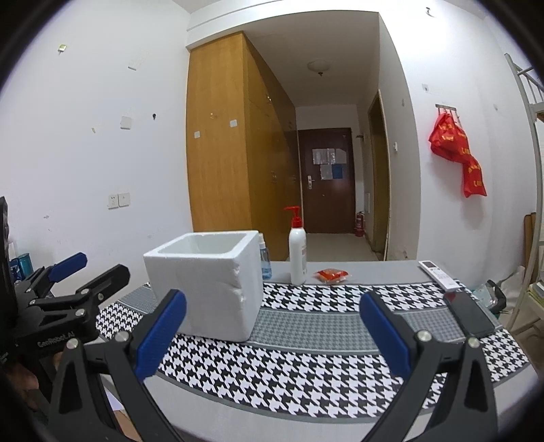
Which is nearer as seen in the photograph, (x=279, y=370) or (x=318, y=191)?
(x=279, y=370)

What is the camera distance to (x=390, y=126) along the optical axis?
1.615 m

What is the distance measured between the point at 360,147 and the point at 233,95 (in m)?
2.868

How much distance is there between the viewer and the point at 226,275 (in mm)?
295

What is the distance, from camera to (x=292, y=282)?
20.78 inches

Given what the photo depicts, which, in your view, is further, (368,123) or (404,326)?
(368,123)

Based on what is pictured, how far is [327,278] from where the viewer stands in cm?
51.2

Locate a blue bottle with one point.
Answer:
[265, 260]

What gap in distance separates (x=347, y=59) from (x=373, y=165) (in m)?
1.495

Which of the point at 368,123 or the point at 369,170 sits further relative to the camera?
the point at 369,170

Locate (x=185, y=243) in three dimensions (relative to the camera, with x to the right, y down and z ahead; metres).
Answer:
(-0.192, 0.028, 0.435)

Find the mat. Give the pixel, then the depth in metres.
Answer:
[306,367], 0.258 metres

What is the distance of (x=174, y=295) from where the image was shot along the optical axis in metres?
0.099

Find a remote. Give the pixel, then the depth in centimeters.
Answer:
(439, 274), 42.3 centimeters

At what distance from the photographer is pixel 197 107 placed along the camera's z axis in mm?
1545

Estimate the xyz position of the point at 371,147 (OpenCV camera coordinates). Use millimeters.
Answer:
(1390, -1176, 2510)

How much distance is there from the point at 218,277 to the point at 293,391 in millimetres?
197

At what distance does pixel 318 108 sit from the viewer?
351.8cm

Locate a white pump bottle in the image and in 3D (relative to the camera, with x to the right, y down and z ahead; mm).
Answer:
[298,252], at (63, 50, 505)

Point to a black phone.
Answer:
(471, 316)

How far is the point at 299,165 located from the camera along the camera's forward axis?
3.878 meters

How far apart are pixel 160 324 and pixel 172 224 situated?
5.487 feet
